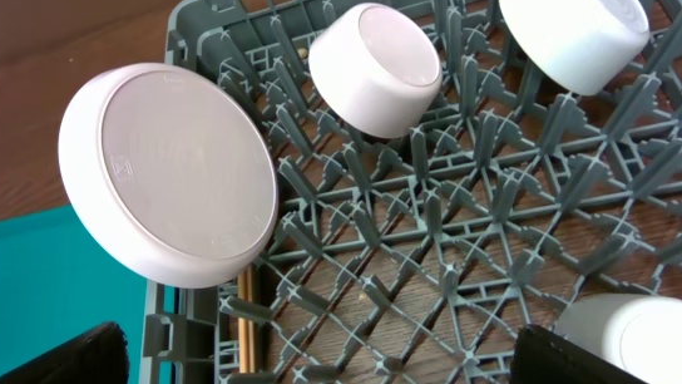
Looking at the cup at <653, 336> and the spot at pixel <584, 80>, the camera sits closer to the cup at <653, 336>.
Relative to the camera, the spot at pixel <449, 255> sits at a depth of 353mm.
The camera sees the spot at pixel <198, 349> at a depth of 337mm.
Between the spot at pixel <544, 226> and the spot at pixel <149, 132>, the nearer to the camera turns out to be the spot at pixel <149, 132>.
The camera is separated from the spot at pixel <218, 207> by 310mm.
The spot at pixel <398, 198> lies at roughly 357mm from the camera.
